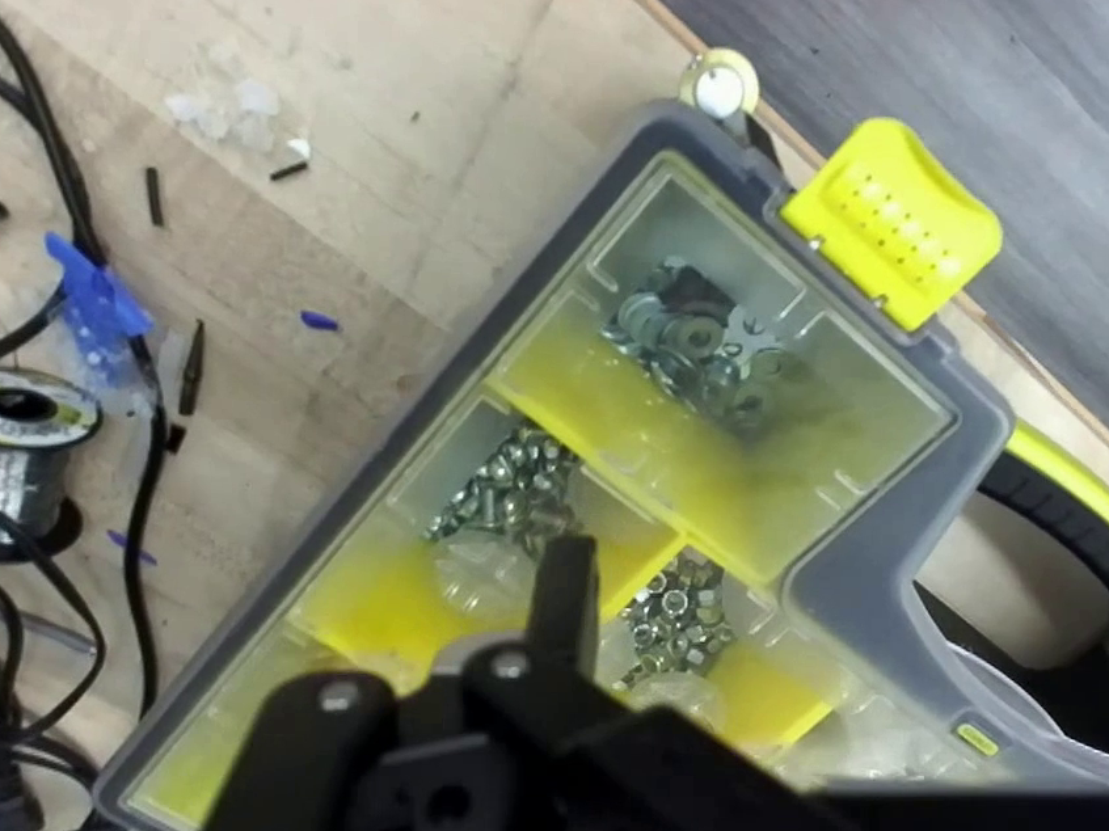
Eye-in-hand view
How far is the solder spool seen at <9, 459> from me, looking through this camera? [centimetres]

Roughly 34.7 centimetres.

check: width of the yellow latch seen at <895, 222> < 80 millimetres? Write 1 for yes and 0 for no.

1

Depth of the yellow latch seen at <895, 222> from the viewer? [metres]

Close to 0.239 metres.

